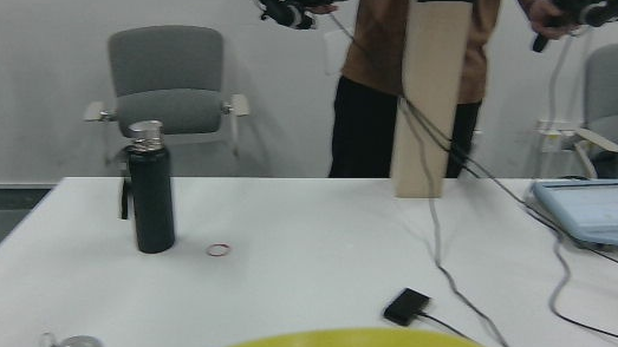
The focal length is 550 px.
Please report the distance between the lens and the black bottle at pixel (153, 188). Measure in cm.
82.9 centimetres

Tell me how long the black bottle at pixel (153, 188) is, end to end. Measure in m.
0.205 metres

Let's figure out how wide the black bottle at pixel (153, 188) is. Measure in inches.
2.3 inches

